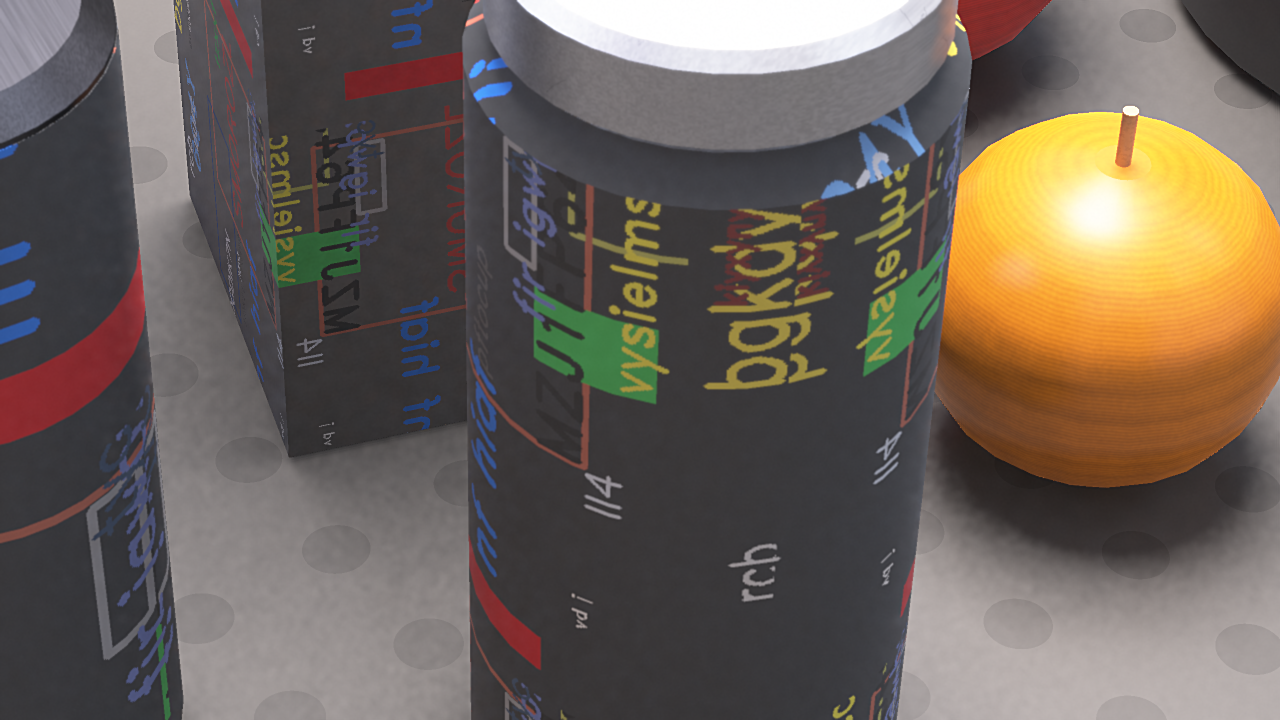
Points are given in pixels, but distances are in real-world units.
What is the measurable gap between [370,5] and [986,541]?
133mm

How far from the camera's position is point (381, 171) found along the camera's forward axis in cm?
51.2

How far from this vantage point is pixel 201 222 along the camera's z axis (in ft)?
1.928

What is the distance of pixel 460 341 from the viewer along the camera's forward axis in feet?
1.775

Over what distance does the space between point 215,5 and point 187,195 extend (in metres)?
0.078

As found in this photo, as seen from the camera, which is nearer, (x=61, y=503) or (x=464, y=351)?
(x=61, y=503)

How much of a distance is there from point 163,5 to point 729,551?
25.2cm

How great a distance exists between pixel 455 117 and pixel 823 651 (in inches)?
4.40

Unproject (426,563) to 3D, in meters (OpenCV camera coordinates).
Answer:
(-0.034, 0.032, 0.529)

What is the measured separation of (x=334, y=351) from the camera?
53.3 cm

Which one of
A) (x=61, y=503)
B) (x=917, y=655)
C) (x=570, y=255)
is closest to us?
(x=570, y=255)

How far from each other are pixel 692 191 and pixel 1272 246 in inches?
6.32

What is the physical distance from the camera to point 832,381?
1.356 ft

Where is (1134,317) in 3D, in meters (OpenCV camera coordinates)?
(0.075, -0.006, 0.507)

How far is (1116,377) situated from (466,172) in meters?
0.134

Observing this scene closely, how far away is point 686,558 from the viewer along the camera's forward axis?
0.429m

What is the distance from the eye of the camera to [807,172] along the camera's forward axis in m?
0.392

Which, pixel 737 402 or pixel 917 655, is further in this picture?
pixel 917 655

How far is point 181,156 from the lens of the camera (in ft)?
1.983

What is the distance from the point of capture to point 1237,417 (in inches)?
20.59

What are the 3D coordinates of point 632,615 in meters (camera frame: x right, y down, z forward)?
(-0.001, 0.034, 0.438)

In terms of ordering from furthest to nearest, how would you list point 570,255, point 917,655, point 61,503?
point 917,655, point 61,503, point 570,255
